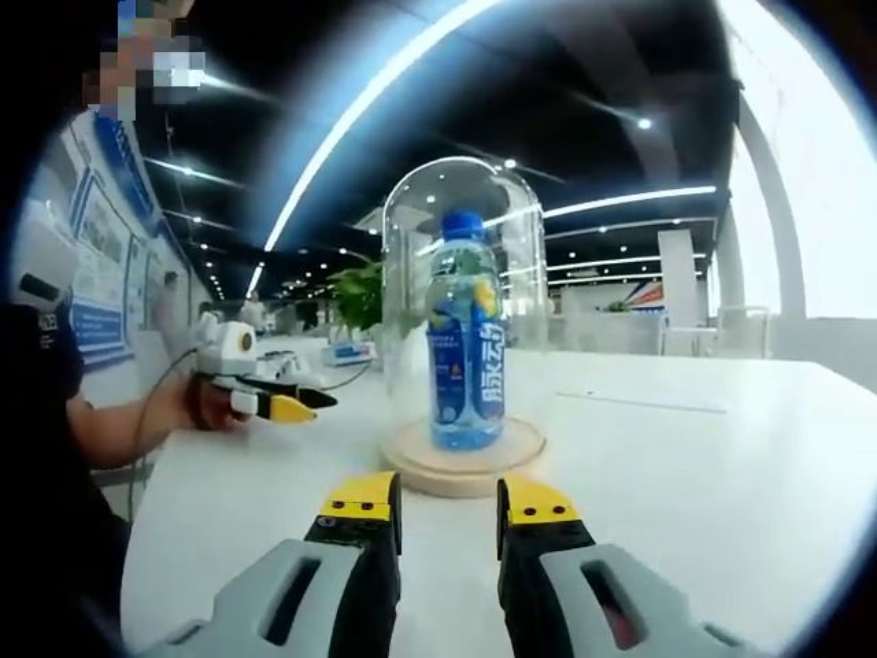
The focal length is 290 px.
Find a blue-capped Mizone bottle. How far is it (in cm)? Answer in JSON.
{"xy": [467, 335], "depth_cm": 23.1}
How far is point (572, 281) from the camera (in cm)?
498.5
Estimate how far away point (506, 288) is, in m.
0.250
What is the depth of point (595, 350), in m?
1.132
